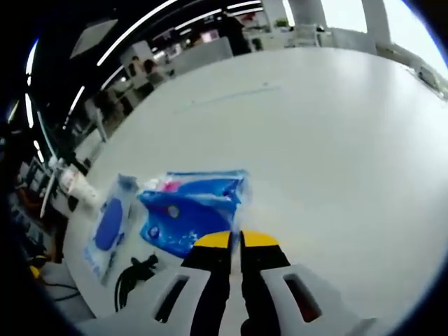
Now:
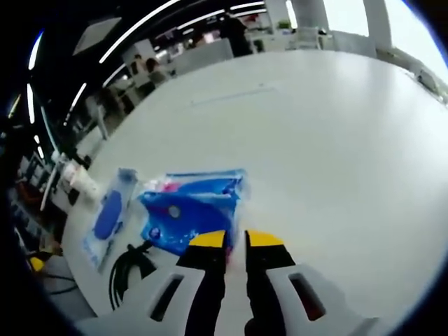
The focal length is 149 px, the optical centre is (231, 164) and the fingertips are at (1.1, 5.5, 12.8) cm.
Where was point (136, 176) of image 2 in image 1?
[137, 183]
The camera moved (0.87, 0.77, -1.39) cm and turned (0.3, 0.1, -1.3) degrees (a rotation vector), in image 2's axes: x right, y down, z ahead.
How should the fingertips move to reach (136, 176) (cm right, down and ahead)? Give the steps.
In image 1: (137, 183)
Lens distortion: too large to triangulate
Depth by eye ~ 25.2 cm
Right of the camera ~ -18.8 cm
Down from the camera ~ 2.5 cm
From the fingertips = (right, down, depth) - fingertips = (-18.8, 2.5, 25.2) - (1.1, 5.5, 12.8) = (-19.9, -3.0, 12.4) cm
Would closing now pinch that exact spot? no
